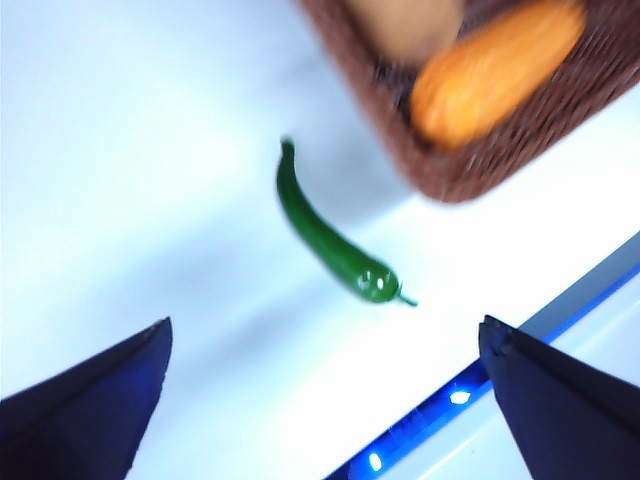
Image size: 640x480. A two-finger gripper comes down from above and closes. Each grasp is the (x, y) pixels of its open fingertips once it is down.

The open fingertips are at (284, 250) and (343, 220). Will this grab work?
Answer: Yes

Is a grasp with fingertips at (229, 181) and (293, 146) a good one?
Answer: No

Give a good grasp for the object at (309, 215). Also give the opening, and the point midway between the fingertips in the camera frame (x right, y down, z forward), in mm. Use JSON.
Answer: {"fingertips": [[287, 248], [335, 218]], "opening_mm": 46, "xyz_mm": [-12, -6, 358]}

